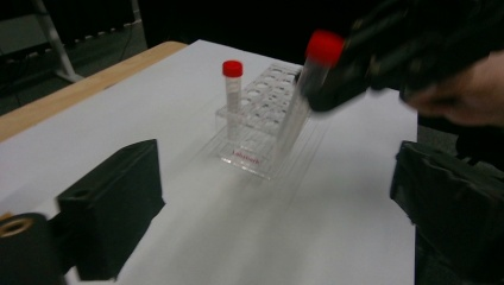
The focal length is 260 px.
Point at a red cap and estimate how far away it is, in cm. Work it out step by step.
Location: (325, 49)
Endpoints: (311, 40), (339, 54)
Size in the image = sqrt((339 - 311)^2 + (54 - 40)^2) = 31 px
True size ≈ 2.0 cm
Depth = focal length * true size / size in the image = 260 * 2.0 / 31 = 16.8 cm
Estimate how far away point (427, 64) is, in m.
0.153
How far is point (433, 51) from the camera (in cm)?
15.6
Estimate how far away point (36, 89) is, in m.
1.480
